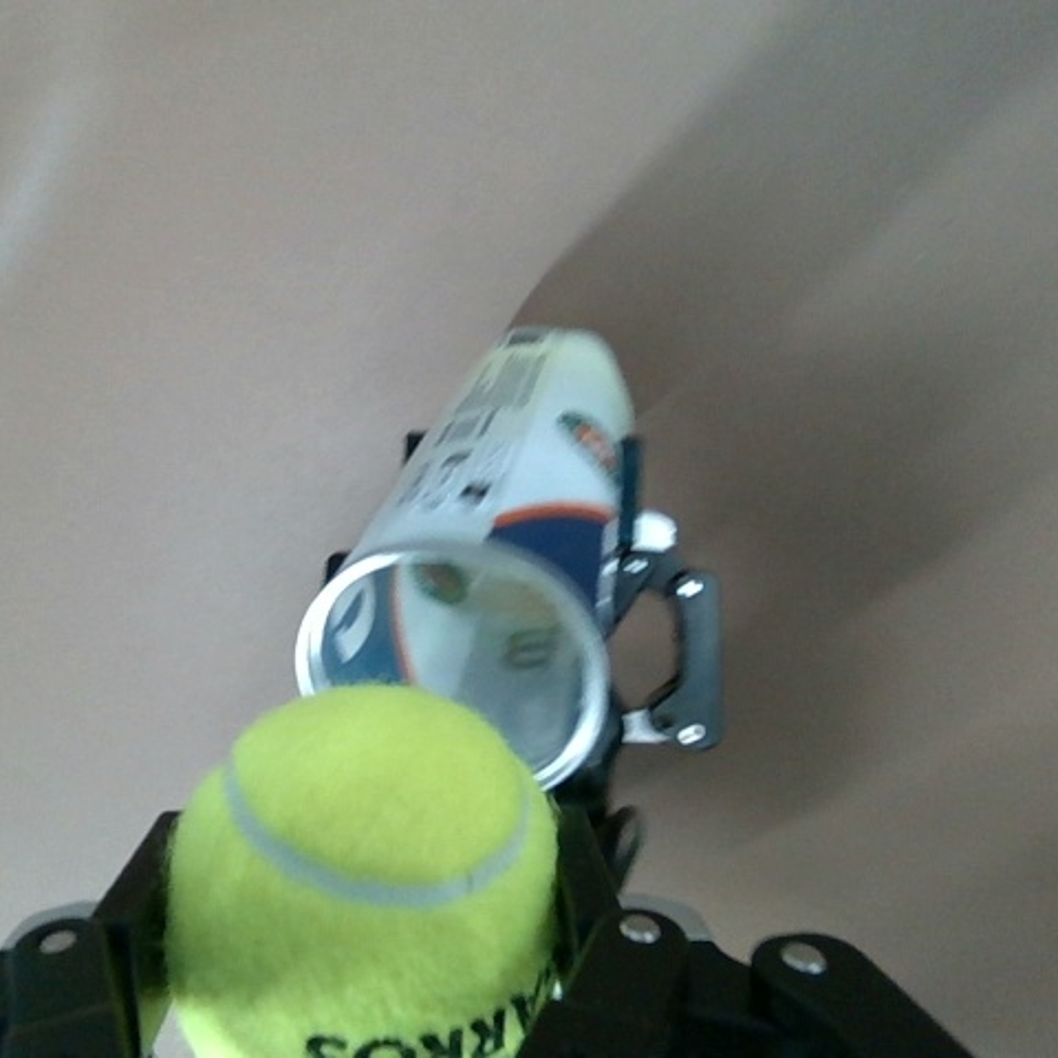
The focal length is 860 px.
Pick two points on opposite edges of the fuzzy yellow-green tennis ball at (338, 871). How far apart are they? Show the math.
Actual size ≈ 5.7 cm
Endpoints: (170, 871), (554, 871)
Size in pixels = 554 - 170 = 384 px
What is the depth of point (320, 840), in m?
0.115
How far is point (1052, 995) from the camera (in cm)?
48.8
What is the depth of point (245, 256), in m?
0.387
